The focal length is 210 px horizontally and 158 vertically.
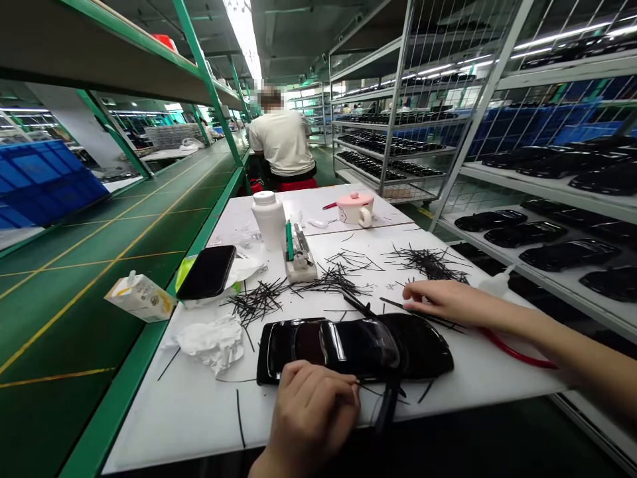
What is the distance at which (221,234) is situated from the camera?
0.620 meters

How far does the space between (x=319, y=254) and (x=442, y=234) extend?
3.795 feet

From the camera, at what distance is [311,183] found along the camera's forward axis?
1782mm

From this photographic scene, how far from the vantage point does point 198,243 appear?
23.21 inches

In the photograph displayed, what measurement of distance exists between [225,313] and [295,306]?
0.416 feet

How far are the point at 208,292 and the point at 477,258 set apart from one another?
43.29 inches

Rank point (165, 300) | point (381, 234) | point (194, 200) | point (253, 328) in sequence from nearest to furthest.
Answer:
point (253, 328)
point (165, 300)
point (381, 234)
point (194, 200)

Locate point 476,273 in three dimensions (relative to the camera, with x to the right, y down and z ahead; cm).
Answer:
(30.1, 8.8, 42.3)

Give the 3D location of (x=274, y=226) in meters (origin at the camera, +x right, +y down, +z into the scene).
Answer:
(-0.098, -0.036, 0.457)

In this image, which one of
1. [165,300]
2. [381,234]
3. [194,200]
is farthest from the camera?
[194,200]

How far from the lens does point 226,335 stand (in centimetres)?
30.2

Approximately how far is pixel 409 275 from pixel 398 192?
176.1 centimetres

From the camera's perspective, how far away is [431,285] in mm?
310

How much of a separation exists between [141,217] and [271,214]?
2.248 feet

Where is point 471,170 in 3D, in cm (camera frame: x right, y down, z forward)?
(50.6, -30.1, 73.0)

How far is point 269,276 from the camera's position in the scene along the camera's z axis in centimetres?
43.2

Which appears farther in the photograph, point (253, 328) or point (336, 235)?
point (336, 235)

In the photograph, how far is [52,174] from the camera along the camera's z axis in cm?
81.1

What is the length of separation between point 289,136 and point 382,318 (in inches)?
63.53

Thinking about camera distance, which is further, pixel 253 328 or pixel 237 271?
pixel 237 271

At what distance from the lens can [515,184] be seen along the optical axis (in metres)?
0.622

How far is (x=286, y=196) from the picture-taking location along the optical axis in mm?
884

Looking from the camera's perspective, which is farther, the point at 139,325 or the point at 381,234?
the point at 381,234
